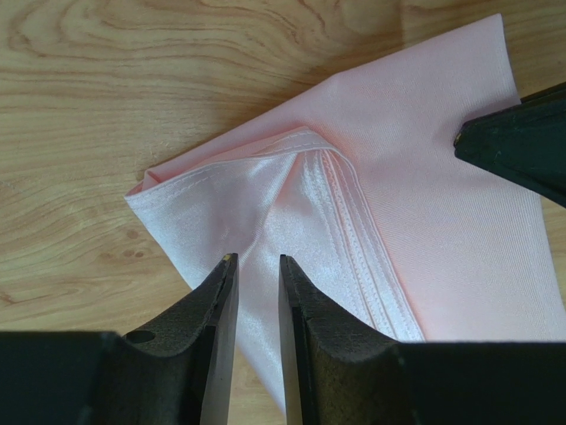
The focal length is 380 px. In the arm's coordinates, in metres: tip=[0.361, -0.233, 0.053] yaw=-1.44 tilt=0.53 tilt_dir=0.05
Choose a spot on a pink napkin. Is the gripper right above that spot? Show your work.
Pink napkin: pixel (332, 185)
Spot straight below the gripper: (255, 232)
Error right in the picture ≈ 0.033 m
Error up in the picture ≈ 0.024 m
Picture right, in the arm's axes = (cos(yaw), sin(yaw)) = (cos(-1.44), sin(-1.44)) = (0.130, -0.991)
Picture up, in the arm's axes = (-sin(yaw), cos(yaw)) = (0.991, 0.130)
Move = error right × picture right + error up × picture up = 0.033 × (0.130, -0.991) + 0.024 × (0.991, 0.130) = (0.028, -0.030) m
New position = tip + move = (0.361, -0.233) + (0.028, -0.030) = (0.389, -0.263) m
Length of the move = √(0.028² + (-0.030)²) = 0.041 m
Lined up (within 0.02 m)? 0.041 ≥ 0.02, so no
